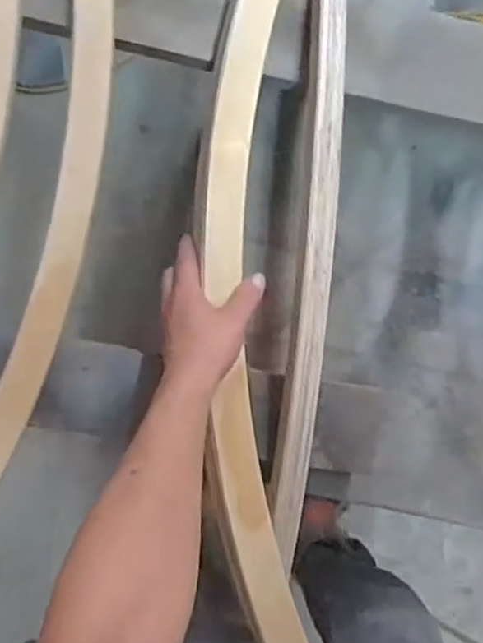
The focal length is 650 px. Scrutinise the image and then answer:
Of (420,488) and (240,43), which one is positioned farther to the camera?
(420,488)

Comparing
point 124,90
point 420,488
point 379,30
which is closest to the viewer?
point 379,30

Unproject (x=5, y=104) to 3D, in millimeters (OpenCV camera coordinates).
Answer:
(-224, -206, 573)

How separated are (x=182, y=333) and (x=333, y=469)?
0.27 m

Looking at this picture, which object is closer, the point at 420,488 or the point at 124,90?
the point at 420,488

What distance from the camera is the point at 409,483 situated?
777 millimetres

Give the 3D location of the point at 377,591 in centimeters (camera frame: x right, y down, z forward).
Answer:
(17.2, 35.6, 93.5)

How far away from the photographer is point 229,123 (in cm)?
59.1

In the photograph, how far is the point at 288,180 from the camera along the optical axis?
733 millimetres

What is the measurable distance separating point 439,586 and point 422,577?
0.04 metres

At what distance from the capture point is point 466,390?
0.77 metres

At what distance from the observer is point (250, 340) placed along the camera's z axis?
737 millimetres

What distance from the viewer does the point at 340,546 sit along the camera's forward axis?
1104 mm

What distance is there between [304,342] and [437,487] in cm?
28.0

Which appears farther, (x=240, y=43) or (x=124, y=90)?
(x=124, y=90)

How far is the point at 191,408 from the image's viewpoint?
0.53 m

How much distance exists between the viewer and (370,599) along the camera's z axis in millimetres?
911

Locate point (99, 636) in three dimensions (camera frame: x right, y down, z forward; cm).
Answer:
(-8.4, 18.0, 38.2)

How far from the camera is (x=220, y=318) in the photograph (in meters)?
0.58

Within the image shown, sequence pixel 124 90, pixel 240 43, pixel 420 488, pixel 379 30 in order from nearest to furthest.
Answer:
1. pixel 240 43
2. pixel 379 30
3. pixel 420 488
4. pixel 124 90

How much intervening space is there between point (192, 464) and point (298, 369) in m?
0.16

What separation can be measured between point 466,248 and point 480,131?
13.1 cm

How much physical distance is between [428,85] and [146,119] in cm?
68.0
